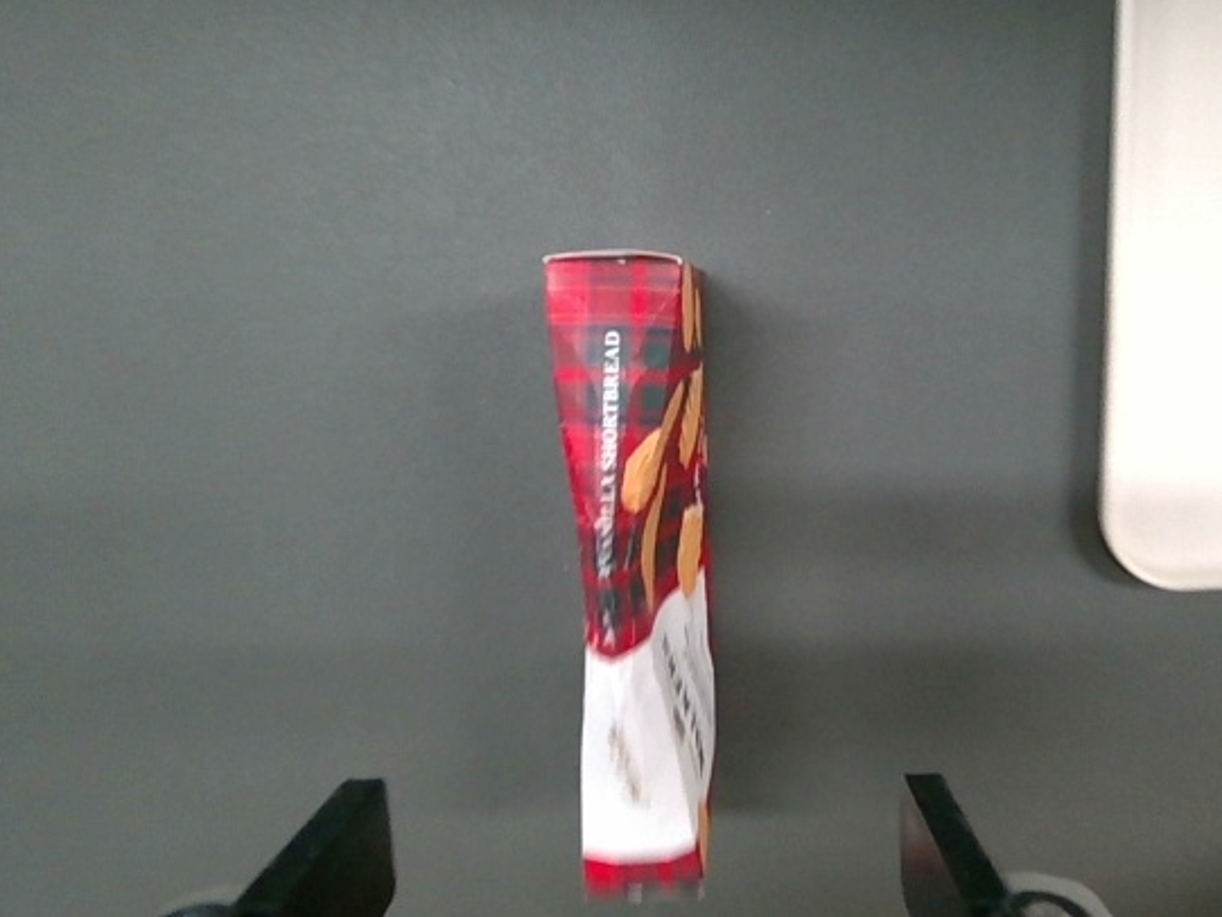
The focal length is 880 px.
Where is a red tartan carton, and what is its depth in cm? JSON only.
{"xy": [624, 310], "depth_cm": 24.8}
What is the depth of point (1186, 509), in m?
0.36
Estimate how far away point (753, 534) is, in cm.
36.9
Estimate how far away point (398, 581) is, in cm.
37.4
